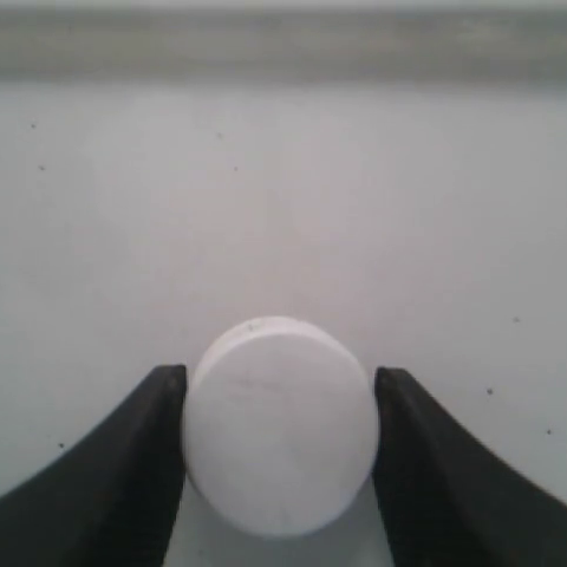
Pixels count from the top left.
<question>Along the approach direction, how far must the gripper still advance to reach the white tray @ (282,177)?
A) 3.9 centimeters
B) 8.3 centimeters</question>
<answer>A</answer>
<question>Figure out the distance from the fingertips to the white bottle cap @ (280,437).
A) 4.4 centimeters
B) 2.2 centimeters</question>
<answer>B</answer>
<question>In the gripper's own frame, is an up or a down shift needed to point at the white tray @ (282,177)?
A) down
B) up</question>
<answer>B</answer>
